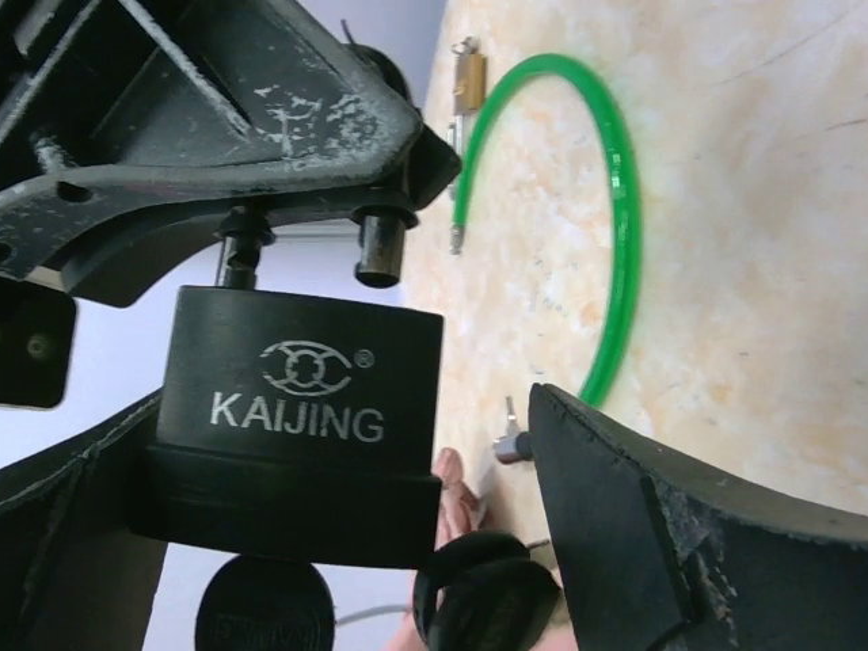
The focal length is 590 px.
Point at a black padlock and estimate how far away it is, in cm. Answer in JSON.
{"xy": [289, 453], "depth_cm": 9.9}
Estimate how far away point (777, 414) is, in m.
0.223
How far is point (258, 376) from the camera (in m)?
0.102
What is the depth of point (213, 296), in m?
0.107
